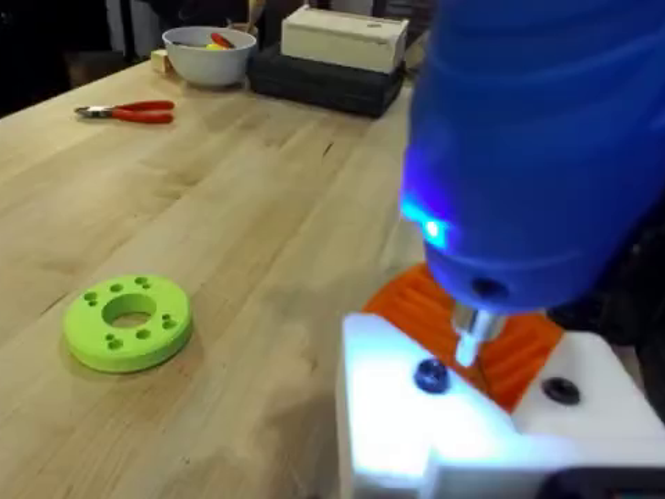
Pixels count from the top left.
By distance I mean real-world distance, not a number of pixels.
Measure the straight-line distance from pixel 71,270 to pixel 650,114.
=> roughly 0.446 metres
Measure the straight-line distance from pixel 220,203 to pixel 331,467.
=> roughly 0.325 metres
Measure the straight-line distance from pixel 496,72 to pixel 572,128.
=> roughly 0.014 metres
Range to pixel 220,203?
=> Looks like 0.545 metres.
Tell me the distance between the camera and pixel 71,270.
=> That's 0.428 metres.
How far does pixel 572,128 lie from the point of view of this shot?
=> The depth is 0.076 metres.
